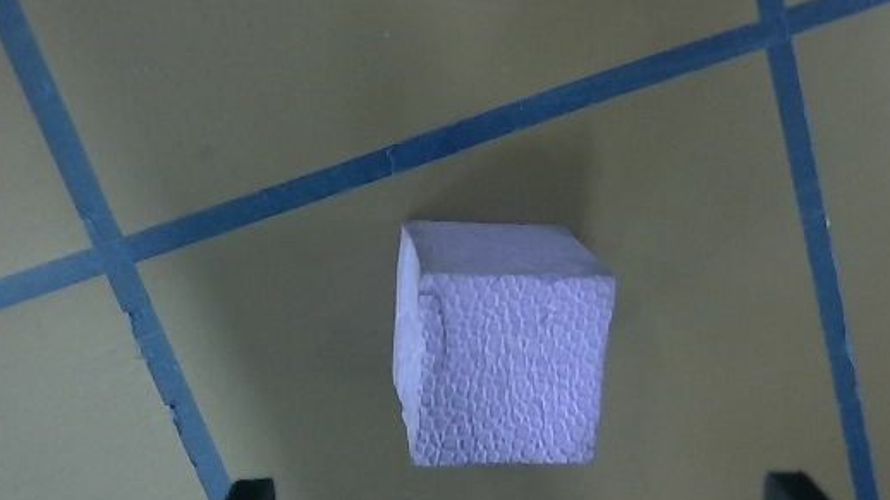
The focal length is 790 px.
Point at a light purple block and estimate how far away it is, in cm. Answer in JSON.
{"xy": [505, 304], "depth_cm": 22.1}
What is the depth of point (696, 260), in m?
0.295
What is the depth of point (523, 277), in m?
0.220
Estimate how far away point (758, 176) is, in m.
0.290
